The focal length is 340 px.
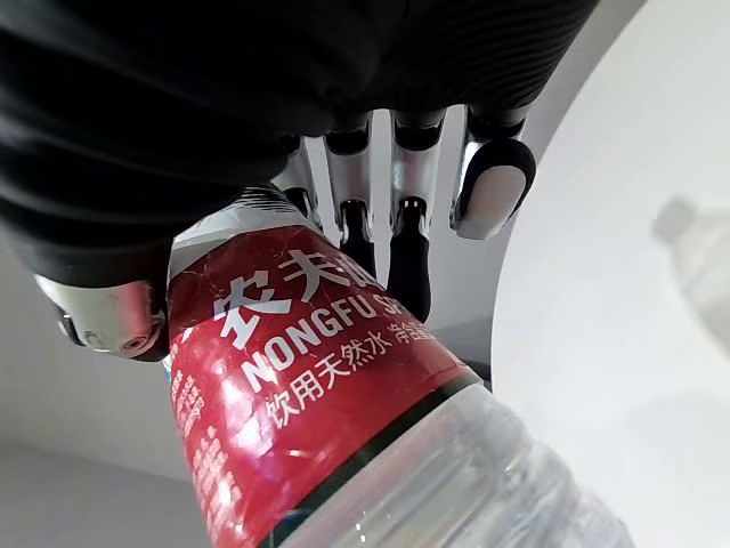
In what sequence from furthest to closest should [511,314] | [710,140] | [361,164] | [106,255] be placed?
[511,314]
[710,140]
[361,164]
[106,255]

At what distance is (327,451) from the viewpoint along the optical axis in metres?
0.06

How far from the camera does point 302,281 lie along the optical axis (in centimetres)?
8.2

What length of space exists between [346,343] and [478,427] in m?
0.03

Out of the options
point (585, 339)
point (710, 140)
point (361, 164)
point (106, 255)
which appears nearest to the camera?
point (106, 255)

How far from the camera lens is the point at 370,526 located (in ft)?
0.20

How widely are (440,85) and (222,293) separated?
6.9cm

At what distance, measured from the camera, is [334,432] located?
64 millimetres

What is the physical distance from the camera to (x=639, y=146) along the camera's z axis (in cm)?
25.8

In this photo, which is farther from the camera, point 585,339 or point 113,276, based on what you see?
point 585,339

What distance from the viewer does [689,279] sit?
198 mm

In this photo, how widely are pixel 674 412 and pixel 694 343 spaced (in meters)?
0.04

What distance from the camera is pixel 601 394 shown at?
25.3cm

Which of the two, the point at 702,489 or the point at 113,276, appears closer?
the point at 113,276

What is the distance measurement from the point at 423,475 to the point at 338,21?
0.07 m

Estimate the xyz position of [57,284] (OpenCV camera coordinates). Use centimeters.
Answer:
(-6.1, 0.0, 7.1)

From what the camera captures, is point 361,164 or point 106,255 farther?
point 361,164

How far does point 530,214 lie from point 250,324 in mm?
429

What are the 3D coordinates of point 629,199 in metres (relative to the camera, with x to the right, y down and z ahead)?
(0.208, -0.066, 0.260)

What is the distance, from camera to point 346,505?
61mm

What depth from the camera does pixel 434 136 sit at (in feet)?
0.40

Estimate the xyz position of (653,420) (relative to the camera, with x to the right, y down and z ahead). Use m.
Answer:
(0.179, 0.081, 0.205)

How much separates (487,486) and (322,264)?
5.8 centimetres
